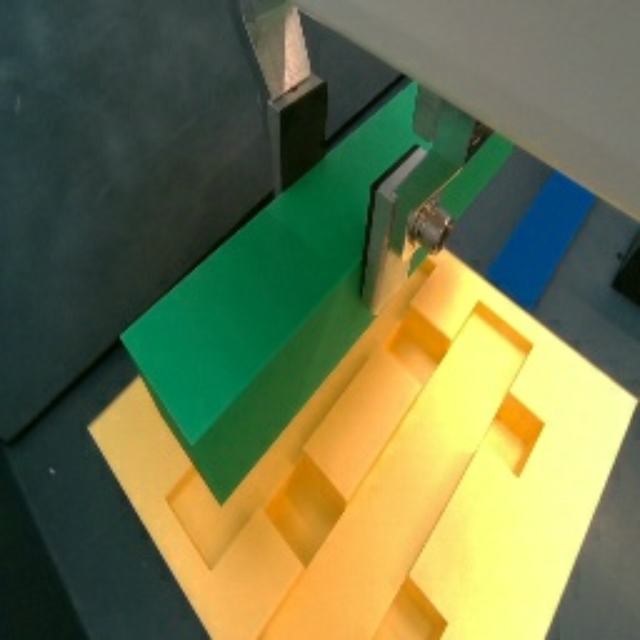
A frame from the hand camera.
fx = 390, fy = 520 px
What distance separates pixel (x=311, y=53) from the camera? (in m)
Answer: 0.392 metres.
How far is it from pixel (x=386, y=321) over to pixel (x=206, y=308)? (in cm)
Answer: 17.4 centimetres.
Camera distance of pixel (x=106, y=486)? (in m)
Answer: 0.268 metres.
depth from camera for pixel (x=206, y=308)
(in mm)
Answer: 116 millimetres.
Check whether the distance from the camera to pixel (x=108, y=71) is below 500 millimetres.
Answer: Yes.
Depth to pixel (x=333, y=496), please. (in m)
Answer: 0.223 metres.
